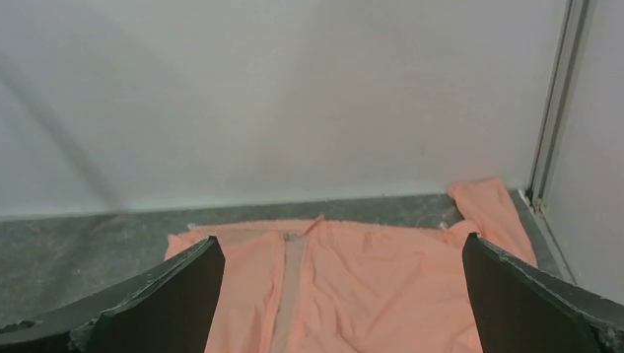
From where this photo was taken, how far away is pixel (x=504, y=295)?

10.8 centimeters

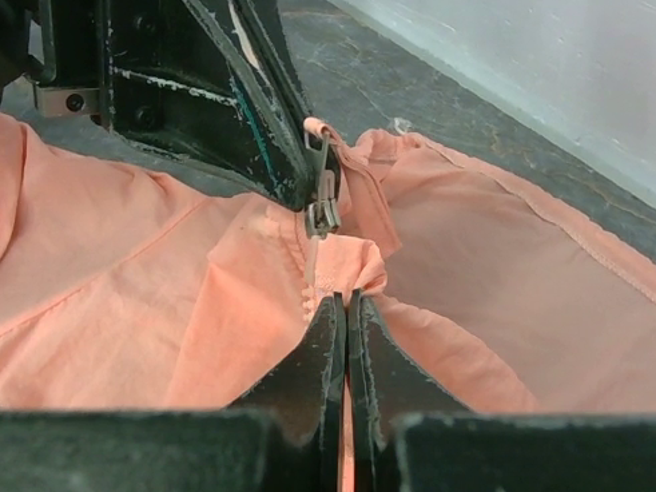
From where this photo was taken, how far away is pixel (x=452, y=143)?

41.7 centimeters

